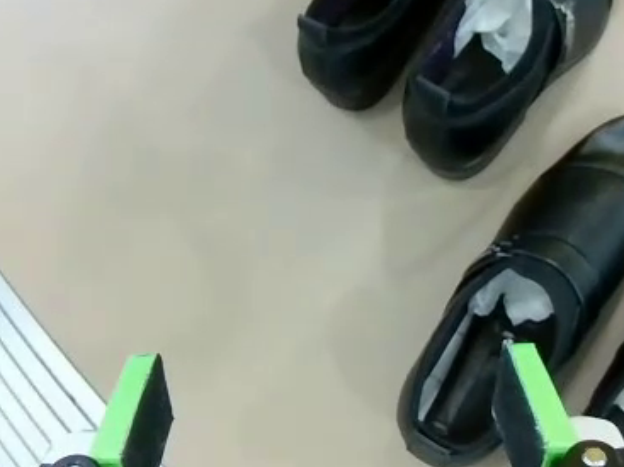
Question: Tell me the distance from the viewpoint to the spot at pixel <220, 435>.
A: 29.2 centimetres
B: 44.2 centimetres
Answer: B: 44.2 centimetres

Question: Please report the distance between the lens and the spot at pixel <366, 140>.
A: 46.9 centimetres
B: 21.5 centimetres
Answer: A: 46.9 centimetres

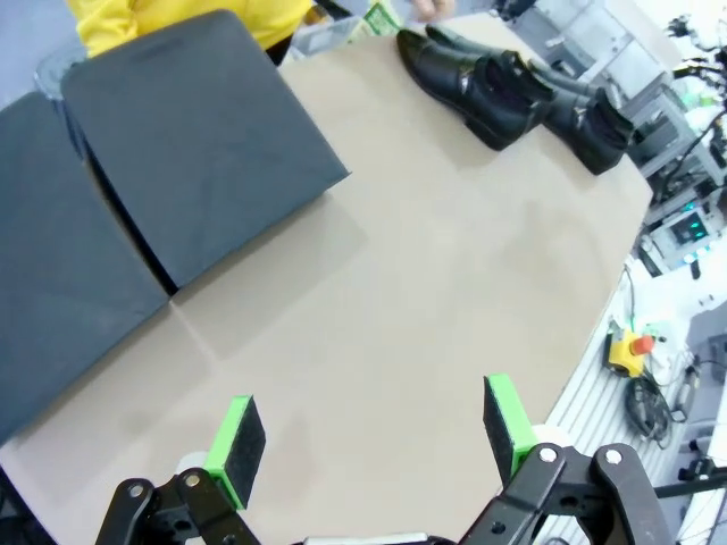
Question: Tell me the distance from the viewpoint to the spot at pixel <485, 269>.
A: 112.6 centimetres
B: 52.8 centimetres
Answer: B: 52.8 centimetres

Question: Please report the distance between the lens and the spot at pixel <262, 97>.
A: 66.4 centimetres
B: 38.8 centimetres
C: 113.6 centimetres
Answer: B: 38.8 centimetres

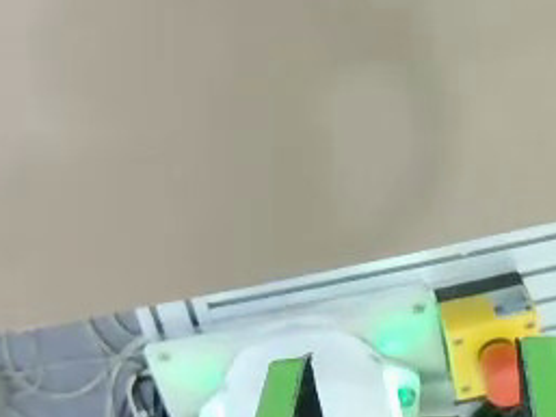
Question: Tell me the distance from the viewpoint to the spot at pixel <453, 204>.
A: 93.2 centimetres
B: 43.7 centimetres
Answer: B: 43.7 centimetres

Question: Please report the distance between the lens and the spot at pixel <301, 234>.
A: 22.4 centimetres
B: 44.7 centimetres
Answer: B: 44.7 centimetres

